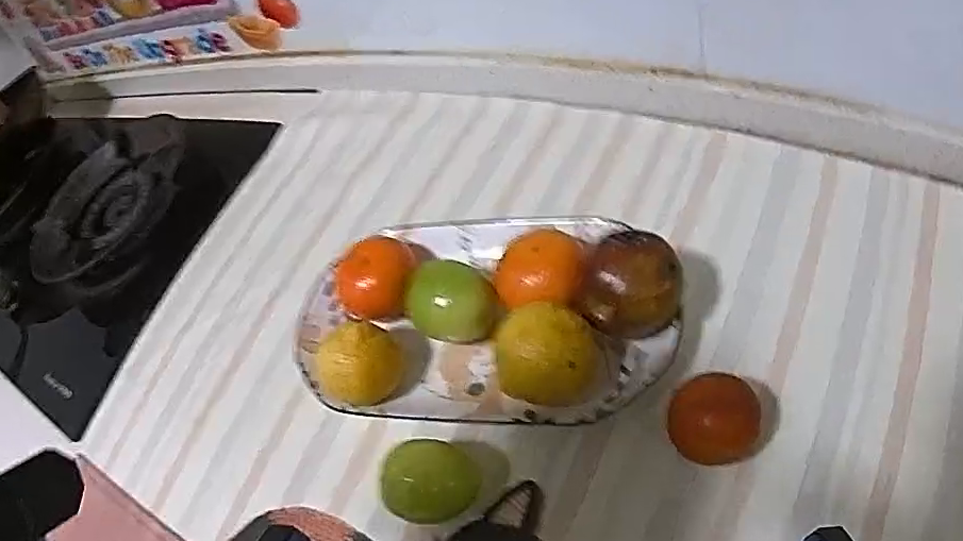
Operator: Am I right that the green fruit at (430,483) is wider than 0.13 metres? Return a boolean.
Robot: false
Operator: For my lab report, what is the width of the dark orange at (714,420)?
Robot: My estimate is 0.05 metres.
